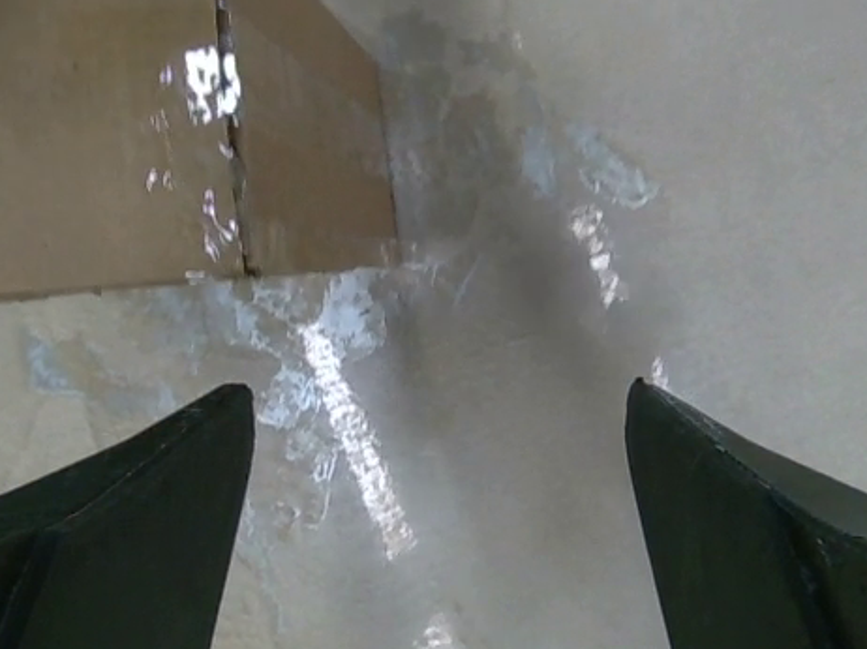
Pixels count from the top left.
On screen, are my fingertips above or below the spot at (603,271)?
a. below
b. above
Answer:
a.
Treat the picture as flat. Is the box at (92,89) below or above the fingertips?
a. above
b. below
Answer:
a.
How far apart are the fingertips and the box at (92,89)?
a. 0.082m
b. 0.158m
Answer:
a.
